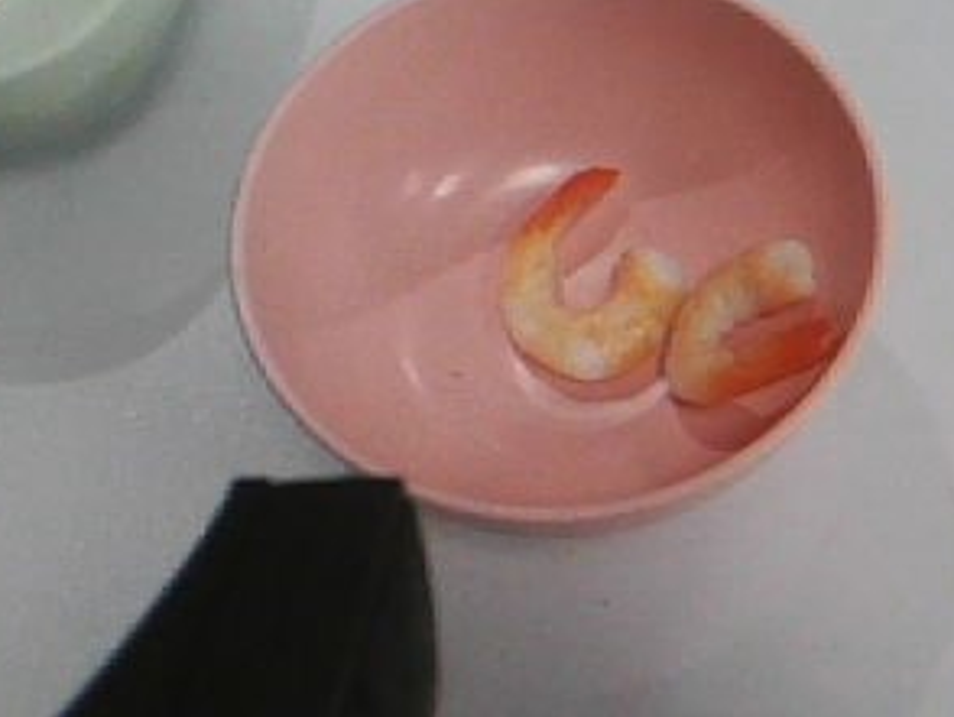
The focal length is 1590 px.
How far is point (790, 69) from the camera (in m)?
0.356
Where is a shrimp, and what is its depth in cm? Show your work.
Pixel: (715, 364)
Opposite edges: (665, 353), (813, 294)
Apparent span = √((813 − 665)² + (353 − 294)²) = 159 px
True span ≈ 3.7 cm
Distance = focal length × true span / apparent span = 1590 × 3.7 / 159 = 37.0 cm
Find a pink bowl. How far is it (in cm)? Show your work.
Pixel: (410, 150)
Opposite edges: (285, 101), (833, 375)
Apparent span = √((833 − 285)² + (375 − 101)²) = 613 px
True span ≈ 13.2 cm
Distance = focal length × true span / apparent span = 1590 × 13.2 / 613 = 34.2 cm
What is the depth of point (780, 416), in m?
0.339
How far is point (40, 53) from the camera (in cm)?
35.5
